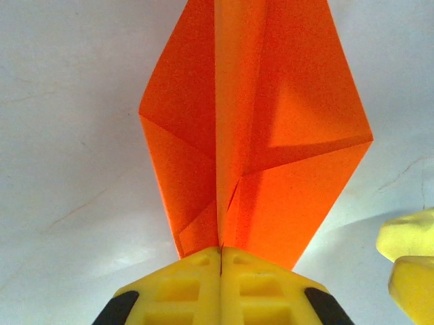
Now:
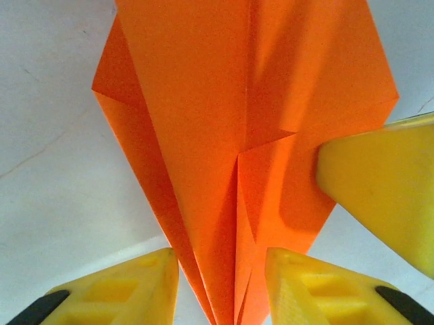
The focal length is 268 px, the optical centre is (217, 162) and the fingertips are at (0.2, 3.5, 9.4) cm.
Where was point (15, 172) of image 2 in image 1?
[67, 219]
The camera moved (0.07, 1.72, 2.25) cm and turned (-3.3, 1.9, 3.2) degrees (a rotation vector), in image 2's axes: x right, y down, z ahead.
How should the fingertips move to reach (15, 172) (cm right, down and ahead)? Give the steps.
In image 1: (67, 219)
Lens distortion: small
Corrected for the turn = (67, 219) rotated by (3.3, -1.9, -3.2) degrees = (60, 213)
Parallax in x = 60 - 15 = 45 px
Pixels from centre = 60 - 217 = -157 px
Depth = (focal length * move right - pixels from centre * move ahead) / parallax = (268 * 0.07 - (-157) * 2.25) / 45 = (18.76 - (-353.25)) / 45 = 372.01 / 45 = 8.3 cm
Right of the camera = (x - centre x) * depth / focal length = (15 - 217) * 8.3 / 268 = -6.3 cm
Down from the camera = (y - centre y) * depth / focal length = (172 - 162) * 8.3 / 268 = 0.3 cm
From the fingertips = (right, down, depth) - fingertips = (-6.3, 0.3, 8.3) - (0.2, 3.5, 9.4) = (-6.5, -3.2, -1.1) cm
If I closed now, would that point be between the fingertips? no
